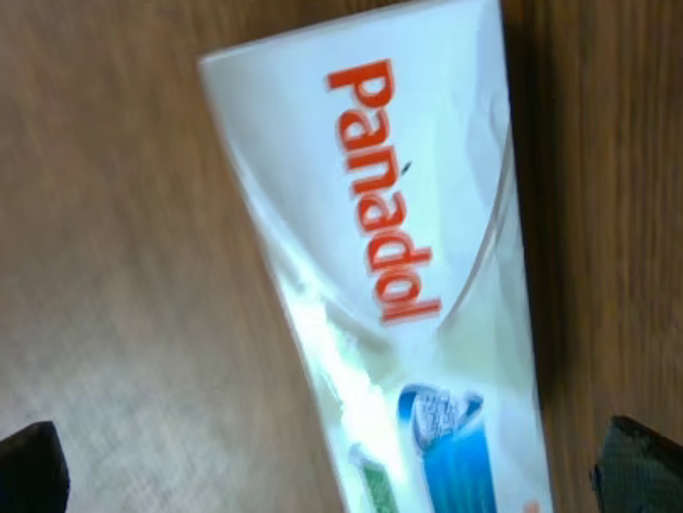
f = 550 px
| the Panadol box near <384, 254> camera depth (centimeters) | 11.5 |
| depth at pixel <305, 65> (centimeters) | 10.4 |
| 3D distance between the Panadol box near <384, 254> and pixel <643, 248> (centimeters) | 8.4 |
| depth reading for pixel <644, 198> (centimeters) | 14.7 |
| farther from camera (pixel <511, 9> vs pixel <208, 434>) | pixel <208, 434> |
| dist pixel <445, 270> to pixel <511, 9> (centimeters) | 6.3 |
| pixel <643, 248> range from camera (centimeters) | 15.3 |
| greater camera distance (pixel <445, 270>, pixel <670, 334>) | pixel <670, 334> |
